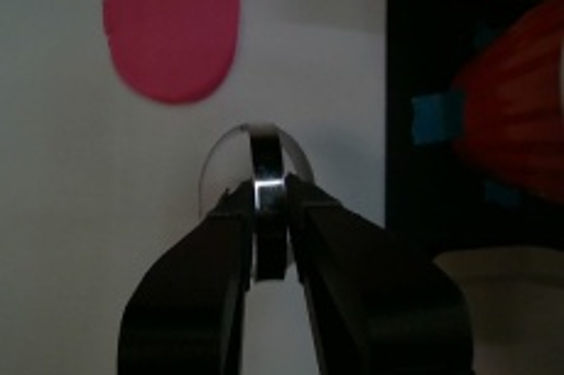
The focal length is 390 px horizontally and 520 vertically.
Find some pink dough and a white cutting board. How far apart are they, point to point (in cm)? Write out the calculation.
Pink dough: pixel (177, 8), depth ≈ 24.0 cm
White cutting board: pixel (35, 209), depth ≈ 23.7 cm
Gap across the image ≈ 12.9 cm
Depth gap = 24.0 - 23.7 = 0.3 cm
Distance = sqrt(gap across the image^2 + depth gap^2) = sqrt(12.9^2 + 0.3^2) = 12.9 cm
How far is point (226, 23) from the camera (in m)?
0.240
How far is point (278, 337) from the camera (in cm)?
24.4
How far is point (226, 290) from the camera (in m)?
0.080
